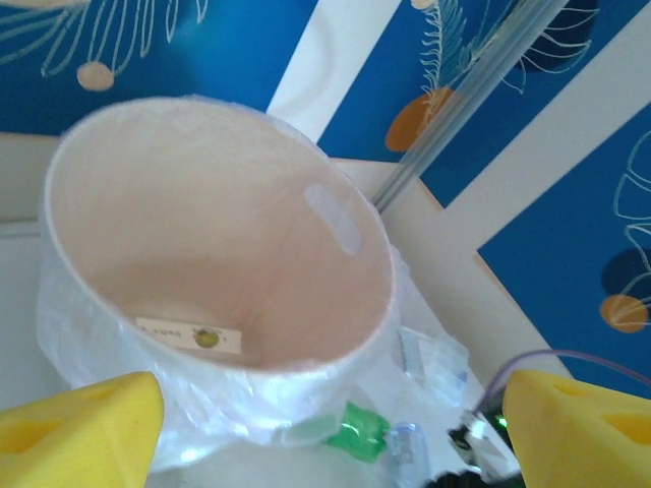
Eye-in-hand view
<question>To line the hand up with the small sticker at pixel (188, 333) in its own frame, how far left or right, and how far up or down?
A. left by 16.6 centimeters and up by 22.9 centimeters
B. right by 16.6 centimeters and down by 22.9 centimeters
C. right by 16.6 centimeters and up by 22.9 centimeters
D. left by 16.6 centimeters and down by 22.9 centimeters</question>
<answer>D</answer>
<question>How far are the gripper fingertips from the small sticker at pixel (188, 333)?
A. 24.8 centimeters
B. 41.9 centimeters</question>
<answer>B</answer>
